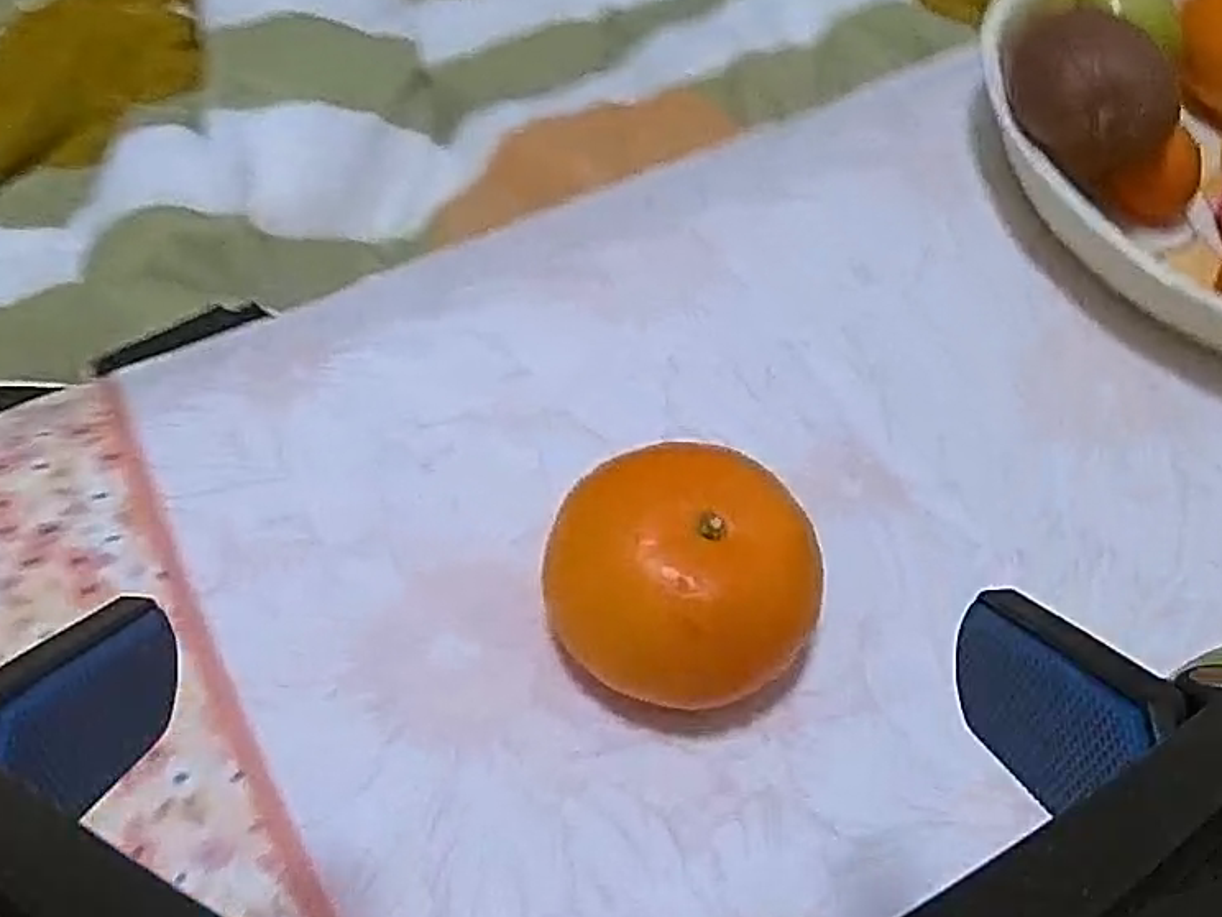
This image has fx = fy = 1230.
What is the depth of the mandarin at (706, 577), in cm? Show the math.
True size ≈ 5.9 cm
Opposite edges: (541, 577), (823, 577)
Size in pixels = 823 - 541 = 282 px
Distance = focal length * true size / size in pixels = 1230 * 5.9 / 282 = 25.7 cm
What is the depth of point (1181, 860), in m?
0.073
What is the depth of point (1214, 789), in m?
0.078
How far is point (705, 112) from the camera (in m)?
0.617
